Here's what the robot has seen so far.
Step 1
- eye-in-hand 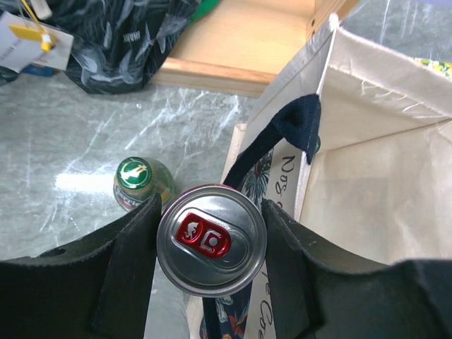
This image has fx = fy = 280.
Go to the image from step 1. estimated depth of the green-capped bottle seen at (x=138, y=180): 20.5cm.
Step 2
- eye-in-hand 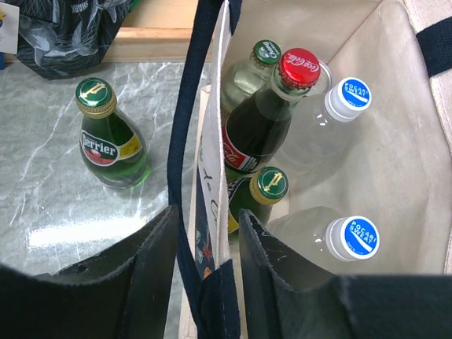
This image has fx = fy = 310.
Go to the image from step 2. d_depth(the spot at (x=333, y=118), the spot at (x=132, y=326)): 18.6cm.
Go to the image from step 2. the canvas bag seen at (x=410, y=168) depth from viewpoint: 24.8cm.
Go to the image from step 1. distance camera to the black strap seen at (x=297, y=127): 17.0cm.
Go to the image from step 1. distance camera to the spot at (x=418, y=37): 53.4cm.
